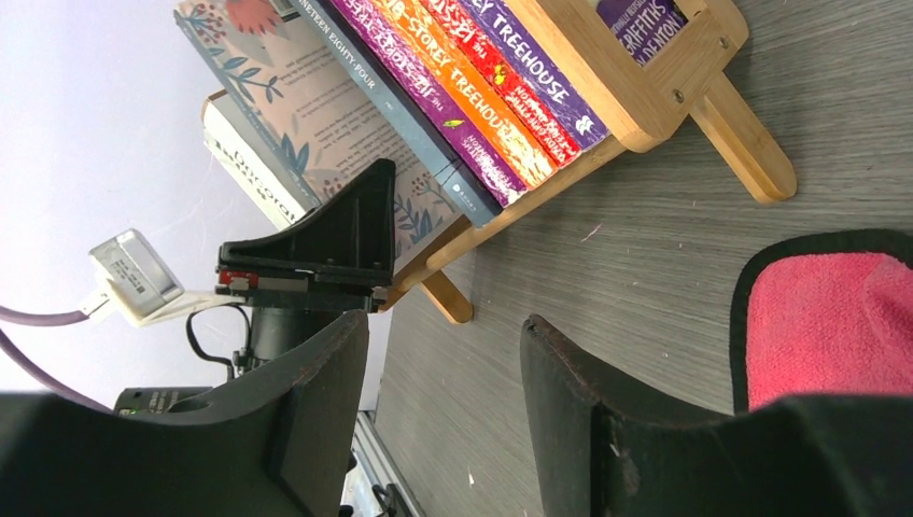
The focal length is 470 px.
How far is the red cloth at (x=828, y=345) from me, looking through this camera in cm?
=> The depth is 21.3 cm.
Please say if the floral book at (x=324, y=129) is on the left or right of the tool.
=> Hmm, left.
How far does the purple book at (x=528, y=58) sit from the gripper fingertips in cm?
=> It measures 12.4 cm.
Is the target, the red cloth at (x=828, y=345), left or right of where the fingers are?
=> The red cloth at (x=828, y=345)? right.
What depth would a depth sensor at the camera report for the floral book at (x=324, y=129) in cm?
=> I'd estimate 30.9 cm.
